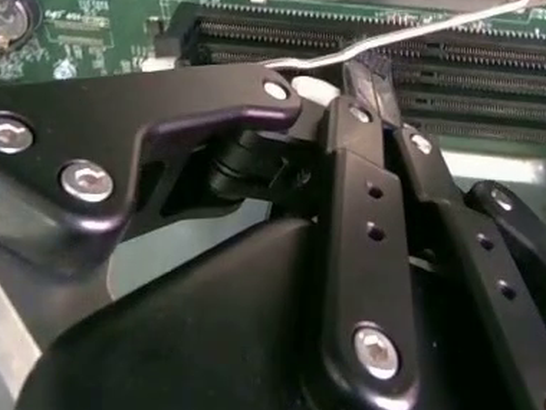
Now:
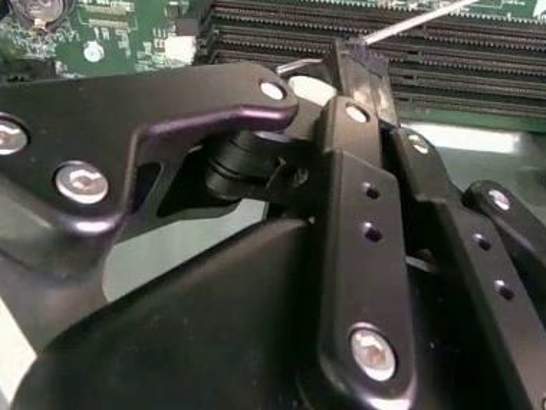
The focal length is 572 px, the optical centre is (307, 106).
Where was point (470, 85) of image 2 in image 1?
[491, 109]
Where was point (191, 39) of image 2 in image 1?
[173, 60]
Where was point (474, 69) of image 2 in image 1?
[496, 92]
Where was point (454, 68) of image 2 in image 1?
[473, 90]
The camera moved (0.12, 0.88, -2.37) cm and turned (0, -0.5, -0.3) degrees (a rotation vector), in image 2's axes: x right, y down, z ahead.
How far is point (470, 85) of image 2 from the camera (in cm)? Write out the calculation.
In image 1: (491, 109)
Lens distortion: small
Without the rotation = (491, 109) rotated by (0, 0.5, 0.3) degrees = (497, 110)
Parallax in x = 497 - 470 = 27 px
Pixels from centre = 497 - 307 = 190 px
Depth = (focal length * move right - pixels from centre * move ahead) / parallax = (572 * 0.12 - 190 * (-2.37)) / 27 = (68.64 - (-450.3)) / 27 = 518.94 / 27 = 19.2 cm
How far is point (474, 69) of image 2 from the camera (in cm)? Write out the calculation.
In image 1: (496, 92)
Lens distortion: small
Without the rotation = (496, 92) rotated by (0, 0.5, 0.3) degrees = (502, 93)
Parallax in x = 502 - 474 = 28 px
Pixels from centre = 502 - 307 = 195 px
Depth = (focal length * move right - pixels from centre * move ahead) / parallax = (572 * 0.12 - 195 * (-2.37)) / 28 = (68.64 - (-462.15)) / 28 = 530.79 / 28 = 19.0 cm
